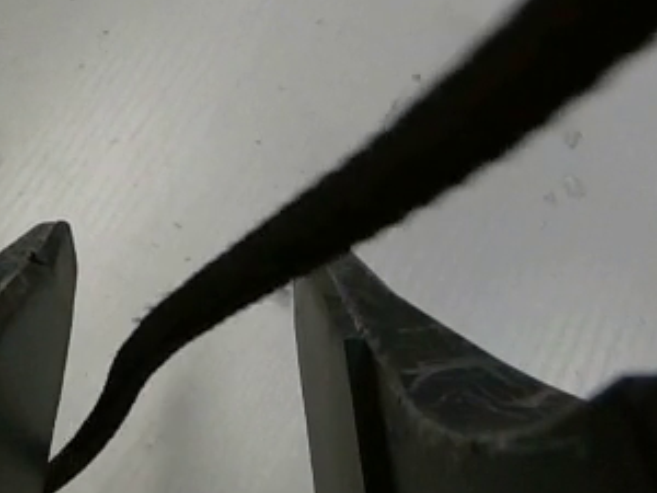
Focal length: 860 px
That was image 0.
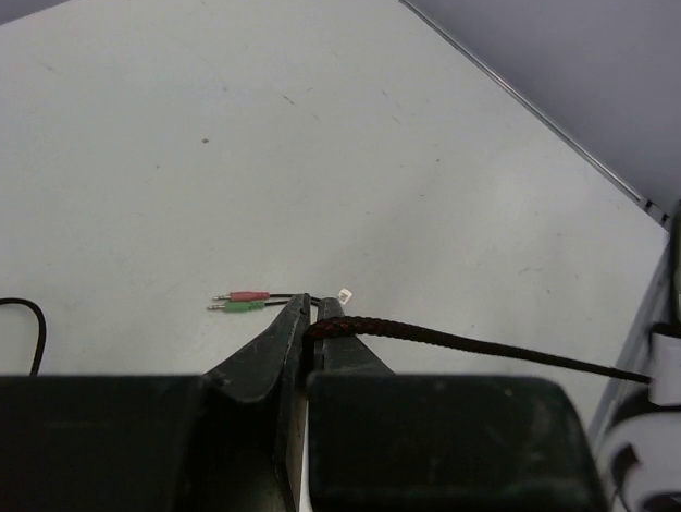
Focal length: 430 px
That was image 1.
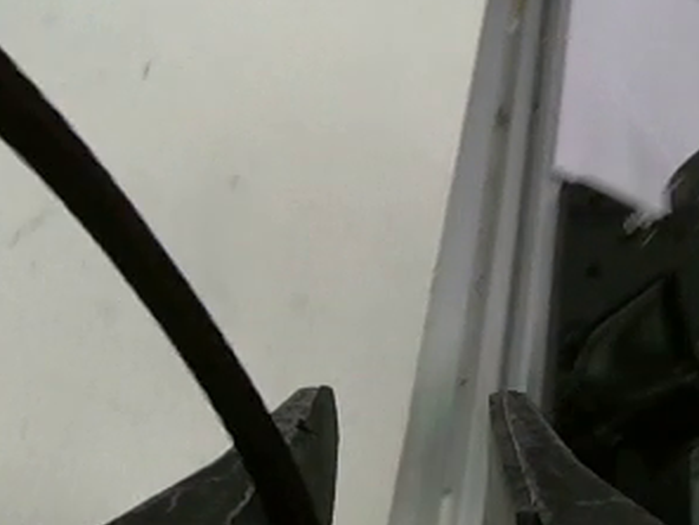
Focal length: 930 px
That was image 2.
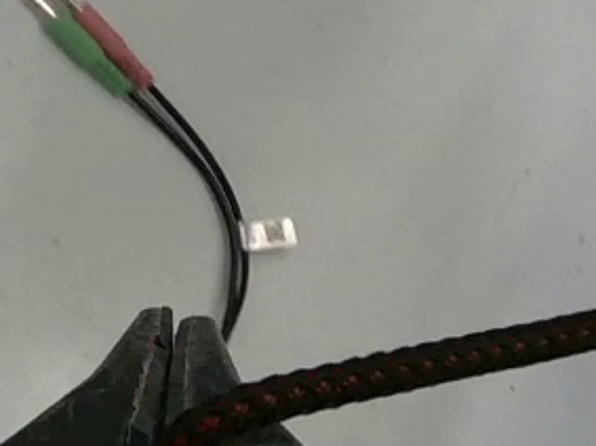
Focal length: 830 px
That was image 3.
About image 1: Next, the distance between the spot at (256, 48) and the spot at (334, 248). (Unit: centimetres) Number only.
27
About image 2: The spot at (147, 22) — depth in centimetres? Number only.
37
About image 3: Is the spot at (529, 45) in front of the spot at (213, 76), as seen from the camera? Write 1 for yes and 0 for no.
0
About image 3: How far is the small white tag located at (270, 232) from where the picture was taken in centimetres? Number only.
31
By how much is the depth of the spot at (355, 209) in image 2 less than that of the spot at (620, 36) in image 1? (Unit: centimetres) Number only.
18
